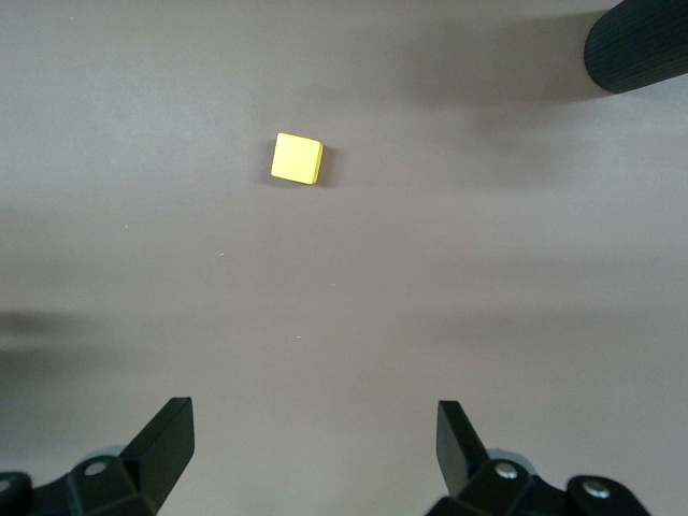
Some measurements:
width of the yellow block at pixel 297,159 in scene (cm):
5.7
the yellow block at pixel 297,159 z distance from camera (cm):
48.1
